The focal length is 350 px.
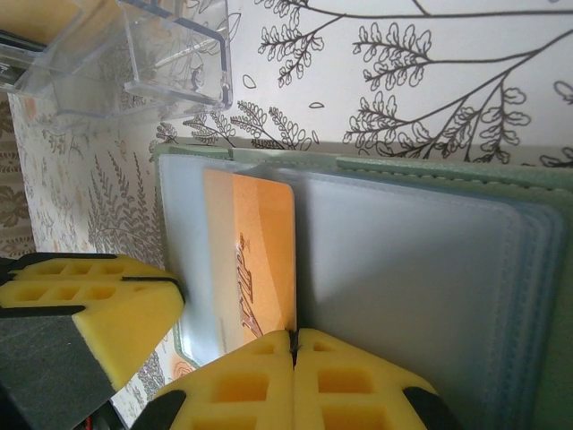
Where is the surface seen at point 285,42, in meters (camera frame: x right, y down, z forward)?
(-0.001, -0.047, 0.095)

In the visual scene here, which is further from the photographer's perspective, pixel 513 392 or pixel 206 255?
pixel 206 255

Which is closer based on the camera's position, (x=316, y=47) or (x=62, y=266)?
(x=316, y=47)

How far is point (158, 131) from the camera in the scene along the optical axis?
16.0 cm

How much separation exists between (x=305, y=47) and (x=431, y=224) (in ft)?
0.184

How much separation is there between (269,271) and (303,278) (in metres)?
0.010

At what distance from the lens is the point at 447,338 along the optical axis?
6.7 centimetres

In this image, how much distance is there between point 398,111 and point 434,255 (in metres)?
0.031

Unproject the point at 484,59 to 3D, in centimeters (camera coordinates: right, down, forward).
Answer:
(3.5, -2.7, 6.1)

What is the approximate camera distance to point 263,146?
10.8 centimetres

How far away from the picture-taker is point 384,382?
0.213ft

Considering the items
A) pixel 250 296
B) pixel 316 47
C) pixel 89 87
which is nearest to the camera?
pixel 316 47

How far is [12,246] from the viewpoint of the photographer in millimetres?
572

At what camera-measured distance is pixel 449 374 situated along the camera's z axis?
68mm

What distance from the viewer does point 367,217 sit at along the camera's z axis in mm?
75

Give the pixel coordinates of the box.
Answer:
(134, 54)

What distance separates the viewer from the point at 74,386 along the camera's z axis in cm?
12.3

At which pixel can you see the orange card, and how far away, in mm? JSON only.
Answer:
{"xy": [260, 251], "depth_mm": 98}

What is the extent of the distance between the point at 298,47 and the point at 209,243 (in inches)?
2.83

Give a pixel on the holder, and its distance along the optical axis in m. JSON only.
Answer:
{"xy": [448, 166], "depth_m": 0.068}
